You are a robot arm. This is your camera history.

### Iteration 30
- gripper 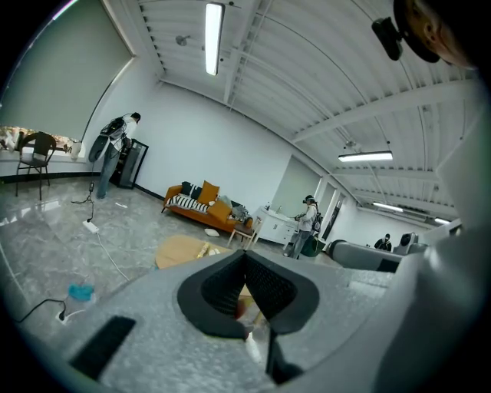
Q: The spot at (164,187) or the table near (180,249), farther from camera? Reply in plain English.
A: The spot at (164,187), it's more distant.
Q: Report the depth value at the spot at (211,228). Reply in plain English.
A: It's roughly 7.6 feet from the lens.

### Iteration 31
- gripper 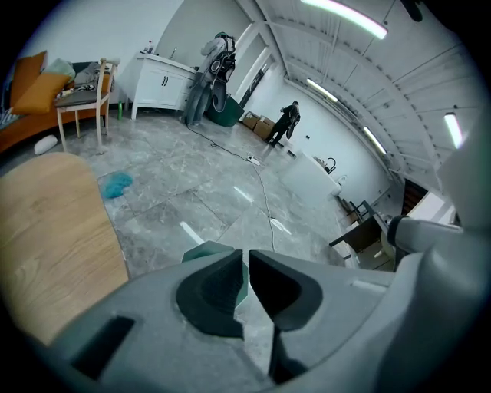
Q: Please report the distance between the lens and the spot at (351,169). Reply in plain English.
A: The depth is 12.7 feet.
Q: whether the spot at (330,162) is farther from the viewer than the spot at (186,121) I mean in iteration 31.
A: Yes
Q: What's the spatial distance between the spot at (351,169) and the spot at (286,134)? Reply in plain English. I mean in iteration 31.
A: It's about 11.2 feet.

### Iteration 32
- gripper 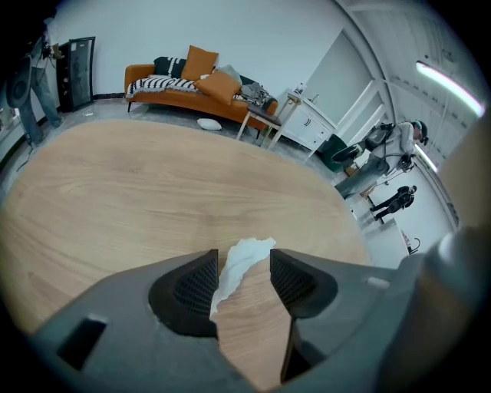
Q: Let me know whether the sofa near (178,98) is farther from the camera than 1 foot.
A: Yes
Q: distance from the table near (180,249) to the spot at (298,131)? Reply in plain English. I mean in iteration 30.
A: Roughly 10.6 feet in a straight line.

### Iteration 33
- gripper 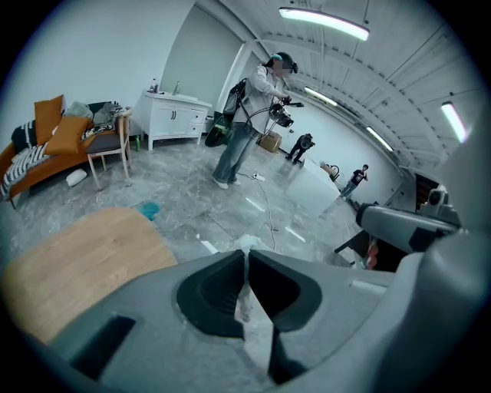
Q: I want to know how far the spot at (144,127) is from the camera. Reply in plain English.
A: The depth is 4.2 feet.
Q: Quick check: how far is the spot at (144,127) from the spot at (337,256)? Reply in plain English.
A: I'd say 11.1 feet.
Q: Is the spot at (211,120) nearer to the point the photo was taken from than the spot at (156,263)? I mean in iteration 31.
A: No
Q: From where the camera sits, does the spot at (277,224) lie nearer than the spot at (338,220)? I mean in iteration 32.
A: Yes
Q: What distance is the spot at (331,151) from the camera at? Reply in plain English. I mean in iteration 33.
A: Maybe 13.2 feet.
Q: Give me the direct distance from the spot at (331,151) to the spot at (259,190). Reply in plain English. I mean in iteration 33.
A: Estimated: 14.5 feet.
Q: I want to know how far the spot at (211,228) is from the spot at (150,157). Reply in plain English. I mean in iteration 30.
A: About 7.0 feet, straight-line.
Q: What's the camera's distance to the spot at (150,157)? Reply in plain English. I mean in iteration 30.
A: Somewhere near 7.1 feet.
